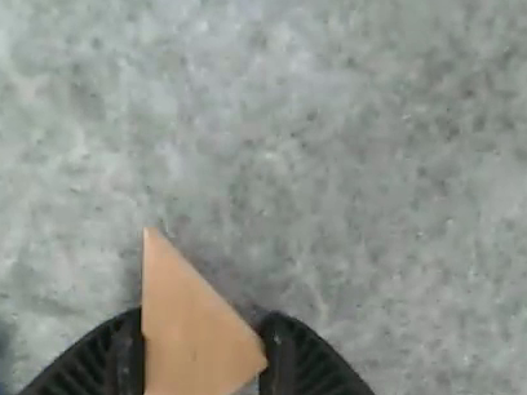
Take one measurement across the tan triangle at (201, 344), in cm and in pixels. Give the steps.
Real size ≈ 2.2 cm
Edge pixels: (146, 344), (259, 346)
Size in the image = √((259 - 146)² + (346 - 344)²) = 113 px
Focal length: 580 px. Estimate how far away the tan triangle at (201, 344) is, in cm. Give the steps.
Depth = focal length · real size / size in the image = 580 · 2.2 / 113 = 11.3 cm
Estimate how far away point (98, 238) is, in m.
0.111
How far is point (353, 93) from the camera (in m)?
0.108
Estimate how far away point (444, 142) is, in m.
0.112
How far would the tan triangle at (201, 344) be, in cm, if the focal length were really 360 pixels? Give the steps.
Depth = focal length · real size / size in the image = 360 · 2.2 / 113 = 7.0 cm
